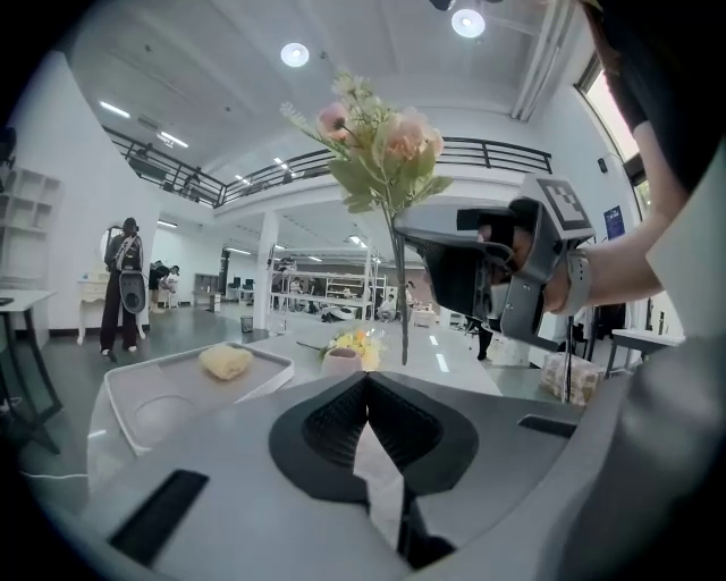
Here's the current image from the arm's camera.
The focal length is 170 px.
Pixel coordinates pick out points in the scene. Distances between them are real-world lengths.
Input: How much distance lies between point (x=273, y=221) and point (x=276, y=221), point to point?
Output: 6.4 cm.
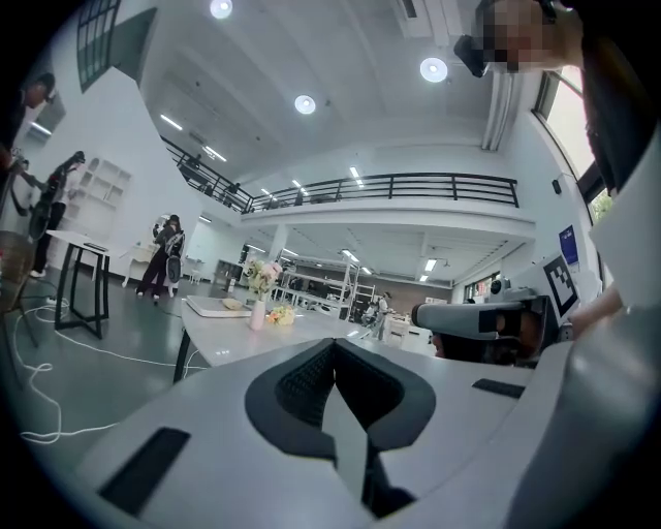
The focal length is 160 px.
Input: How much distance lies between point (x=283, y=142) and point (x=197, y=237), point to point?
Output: 482.9 cm.
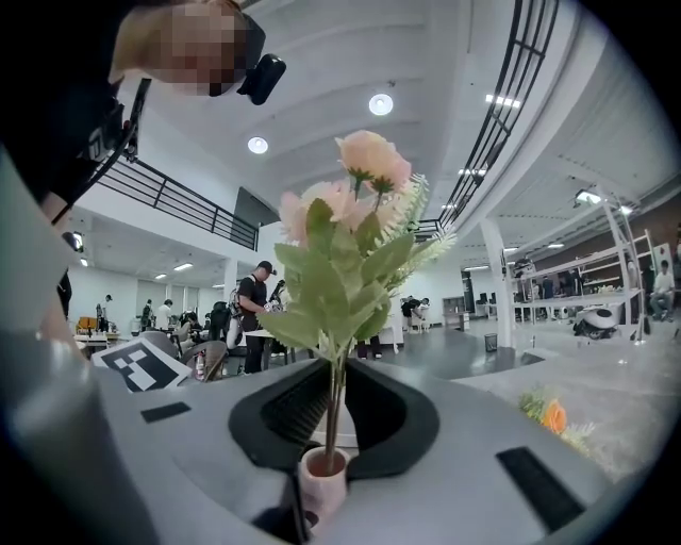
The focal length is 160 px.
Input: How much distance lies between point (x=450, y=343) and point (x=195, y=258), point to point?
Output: 691.4 cm.
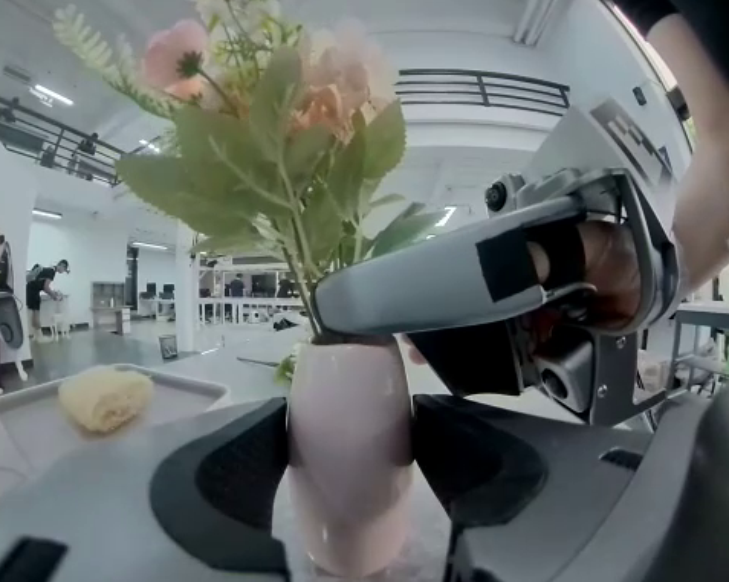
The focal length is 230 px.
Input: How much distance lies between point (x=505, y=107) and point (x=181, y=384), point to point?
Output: 370.3 cm.
